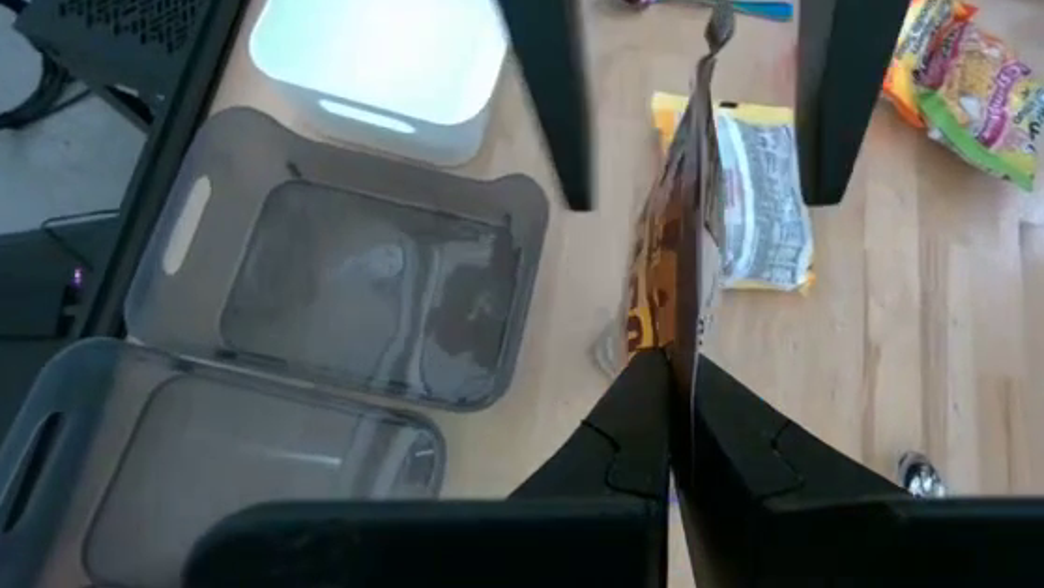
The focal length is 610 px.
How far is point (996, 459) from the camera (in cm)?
44.4
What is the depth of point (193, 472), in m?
0.353
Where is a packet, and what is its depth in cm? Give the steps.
Position in the image: (983, 98)
Edges: (926, 66), (1038, 134)
Apparent span = √((1038 - 926)² + (134 - 66)²) = 131 px
Real span ≈ 10.2 cm
Depth = focal length × real span / apparent span = 610 × 10.2 / 131 = 47.5 cm
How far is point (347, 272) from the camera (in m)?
0.398
